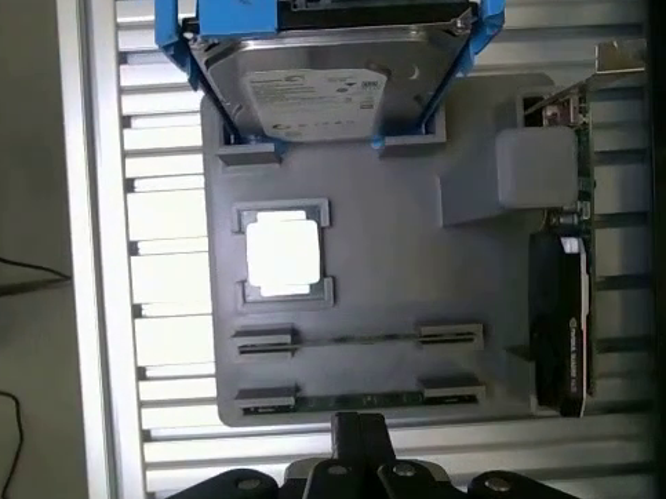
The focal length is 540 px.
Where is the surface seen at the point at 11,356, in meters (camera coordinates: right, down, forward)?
(-0.727, 0.242, 1.192)

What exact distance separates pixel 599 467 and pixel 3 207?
123.3 cm

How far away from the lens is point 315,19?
7.25 inches

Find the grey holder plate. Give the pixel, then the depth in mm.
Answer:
(372,272), 331 mm

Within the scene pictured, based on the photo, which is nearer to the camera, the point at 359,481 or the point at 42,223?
the point at 359,481

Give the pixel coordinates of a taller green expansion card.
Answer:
[563,327]

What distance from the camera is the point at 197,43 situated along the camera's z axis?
188 mm

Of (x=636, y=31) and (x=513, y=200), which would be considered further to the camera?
(x=636, y=31)

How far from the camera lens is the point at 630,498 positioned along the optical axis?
34.5cm

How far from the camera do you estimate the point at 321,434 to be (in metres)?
0.34

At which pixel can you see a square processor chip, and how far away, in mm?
(283,258), 317 mm

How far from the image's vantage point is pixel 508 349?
331mm

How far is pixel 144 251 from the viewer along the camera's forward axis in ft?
1.12

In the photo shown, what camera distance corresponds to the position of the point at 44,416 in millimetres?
1193

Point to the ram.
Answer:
(353,404)

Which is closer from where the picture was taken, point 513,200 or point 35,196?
point 513,200

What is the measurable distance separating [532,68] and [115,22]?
265mm

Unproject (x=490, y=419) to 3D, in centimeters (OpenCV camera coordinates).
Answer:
(10.0, 10.8, 34.4)

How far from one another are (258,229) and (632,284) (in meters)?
0.24

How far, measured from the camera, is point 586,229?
0.26 meters

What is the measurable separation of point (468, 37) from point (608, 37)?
20.1cm
